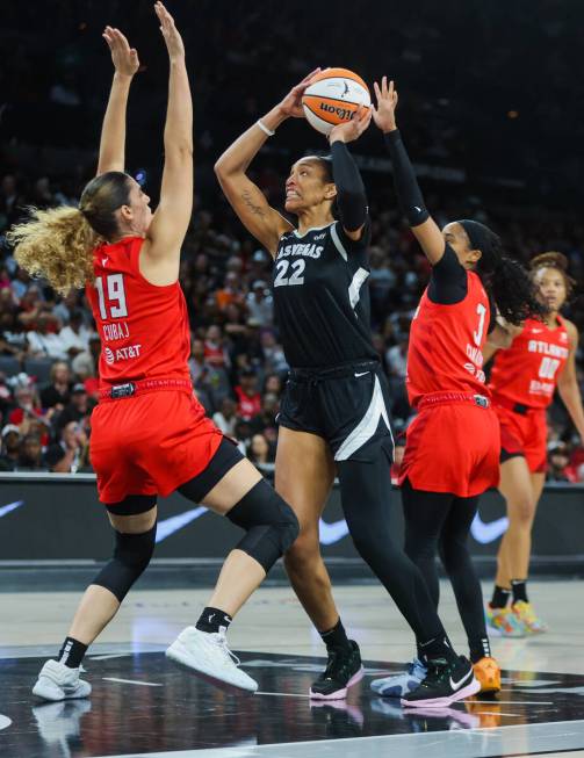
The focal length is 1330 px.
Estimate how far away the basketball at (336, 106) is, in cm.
599.6
